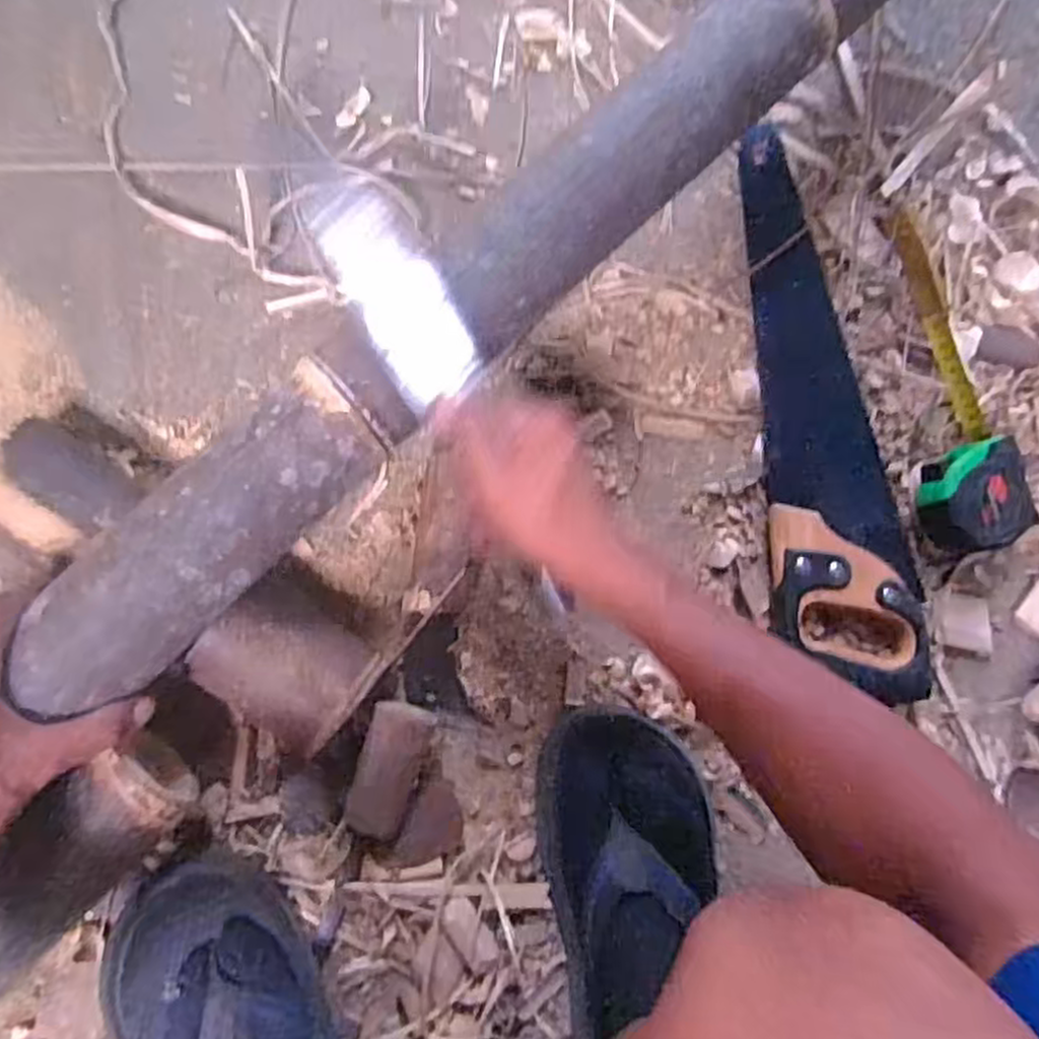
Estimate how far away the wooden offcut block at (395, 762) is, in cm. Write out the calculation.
Endpoints: (410, 704), (366, 838)
Physical size ~ 9.3 cm
Size in pixels = sqrt((410 - 366)**2 + (838 - 704)**2) = 141 px
Focal length ~ 770 px
Distance = focal length * physical size / size in pixels = 770 * 9.3 / 141 = 50.8 cm
